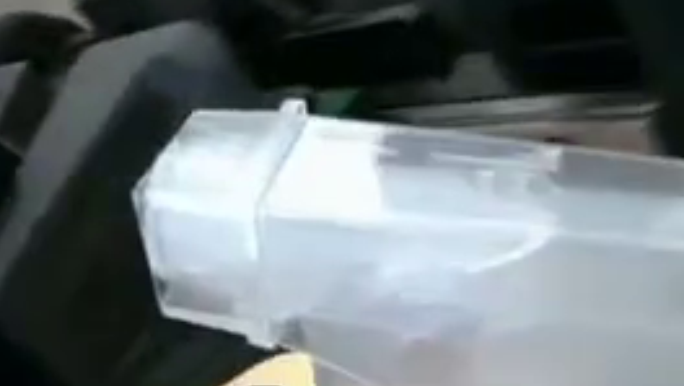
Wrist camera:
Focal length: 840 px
For this photo, is the spot at pixel (60, 224) or the spot at pixel (229, 151) closer to the camera? Answer in JSON.
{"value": "spot at pixel (229, 151)"}

What's the depth of the spot at pixel (84, 229) in this frame (inches)? Answer in JSON.
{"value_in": 4.5}

For this image, is the camera closer to the spot at pixel (42, 205) or not, when compared with the spot at pixel (167, 262)? Answer in JSON.
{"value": false}

Any idea how far the spot at pixel (229, 151) is from the spot at pixel (84, 229) (inches)? Answer in JSON.
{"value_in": 1.6}

Is the separation between the spot at pixel (195, 317) and the camera under 2 inches? Answer in JSON.
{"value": false}

Is distance camera to the spot at pixel (553, 68) smaller than 2.9 inches? Answer in JSON.
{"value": false}

